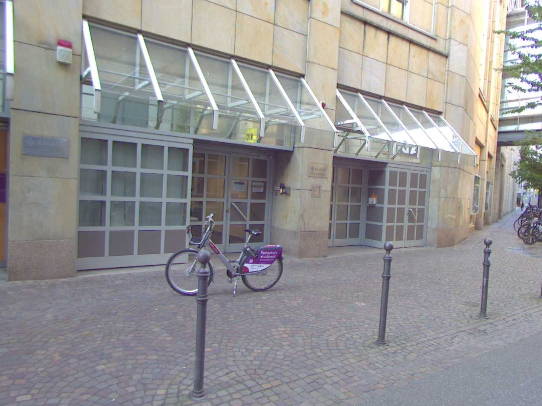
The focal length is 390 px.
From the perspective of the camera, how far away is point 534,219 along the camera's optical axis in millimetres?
14016

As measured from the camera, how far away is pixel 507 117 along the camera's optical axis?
23663mm

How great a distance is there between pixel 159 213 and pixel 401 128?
19.7 feet

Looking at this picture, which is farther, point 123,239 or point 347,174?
point 347,174

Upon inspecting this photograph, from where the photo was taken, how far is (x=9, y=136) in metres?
5.61

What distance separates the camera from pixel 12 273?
5.73 meters

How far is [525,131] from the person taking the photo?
19407 mm

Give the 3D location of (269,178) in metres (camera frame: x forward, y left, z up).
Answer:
(9.47, 0.02, 0.57)

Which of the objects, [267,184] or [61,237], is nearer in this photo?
[61,237]

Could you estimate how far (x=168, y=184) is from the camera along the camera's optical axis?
7413 millimetres

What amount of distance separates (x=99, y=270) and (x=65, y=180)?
1.52 meters

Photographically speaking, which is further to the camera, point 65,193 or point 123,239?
point 123,239

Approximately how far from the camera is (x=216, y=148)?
8604 mm

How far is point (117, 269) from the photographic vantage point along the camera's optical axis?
266 inches

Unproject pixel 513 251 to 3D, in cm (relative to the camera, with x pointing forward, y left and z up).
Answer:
(1133, -712, -136)

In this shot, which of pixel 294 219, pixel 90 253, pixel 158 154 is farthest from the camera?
pixel 294 219

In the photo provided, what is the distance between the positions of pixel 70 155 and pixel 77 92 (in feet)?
3.51

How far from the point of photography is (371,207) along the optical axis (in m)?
11.1

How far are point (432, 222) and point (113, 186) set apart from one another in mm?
9019

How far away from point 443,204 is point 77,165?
32.7ft

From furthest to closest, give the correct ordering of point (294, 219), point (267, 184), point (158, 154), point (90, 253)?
point (267, 184), point (294, 219), point (158, 154), point (90, 253)

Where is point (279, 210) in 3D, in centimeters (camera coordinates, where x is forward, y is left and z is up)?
(916, -20, -18)

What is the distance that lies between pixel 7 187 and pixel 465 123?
12.8 m
